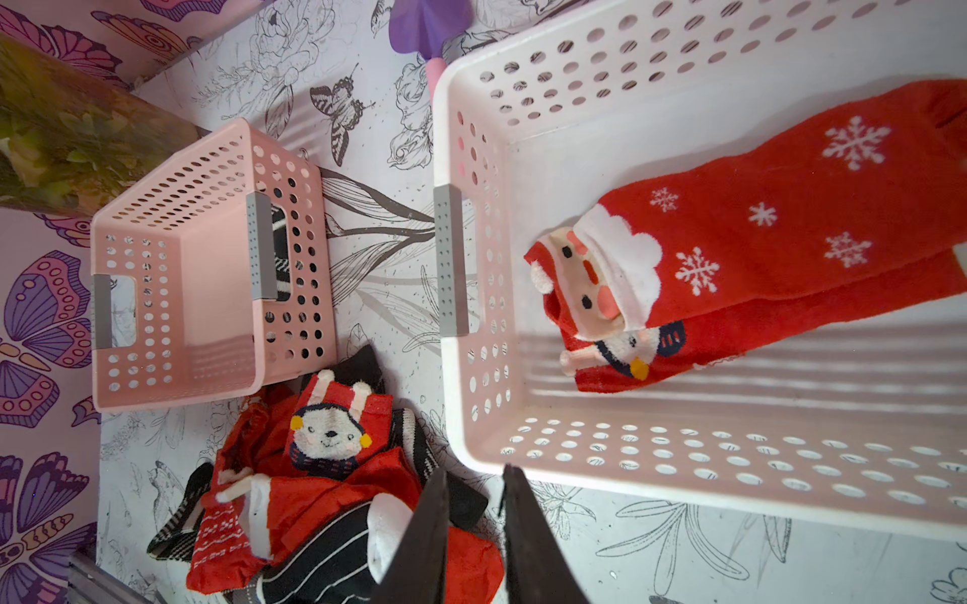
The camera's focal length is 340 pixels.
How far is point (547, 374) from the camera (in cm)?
24.1
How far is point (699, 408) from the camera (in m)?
0.201
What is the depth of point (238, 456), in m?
0.296
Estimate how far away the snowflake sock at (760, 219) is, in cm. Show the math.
Physical size: about 9.0 cm
Edge pixels: (741, 156), (795, 333)
Apparent size = sqrt((795 - 741)^2 + (333 - 156)^2) = 185 px
Depth = focal length * physical size / apparent size = 340 * 9.0 / 185 = 16.5 cm
